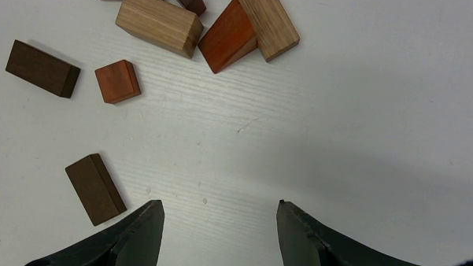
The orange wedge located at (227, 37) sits 14 cm from the gripper's fingertips.
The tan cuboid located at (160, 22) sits 16 cm from the gripper's fingertips.
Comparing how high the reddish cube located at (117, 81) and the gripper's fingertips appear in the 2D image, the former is higher.
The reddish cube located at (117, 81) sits 17 cm from the gripper's fingertips.
